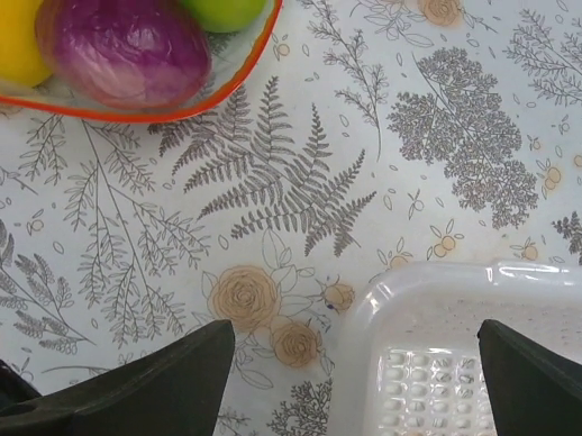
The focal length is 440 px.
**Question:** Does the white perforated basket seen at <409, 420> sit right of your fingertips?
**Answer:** Yes.

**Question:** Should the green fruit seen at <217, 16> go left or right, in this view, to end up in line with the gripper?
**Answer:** Right.

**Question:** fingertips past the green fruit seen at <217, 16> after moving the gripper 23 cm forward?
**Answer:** Yes.

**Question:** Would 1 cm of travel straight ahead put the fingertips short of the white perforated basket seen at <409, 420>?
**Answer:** Yes.

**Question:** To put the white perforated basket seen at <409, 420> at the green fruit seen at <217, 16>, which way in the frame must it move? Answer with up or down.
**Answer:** Up.

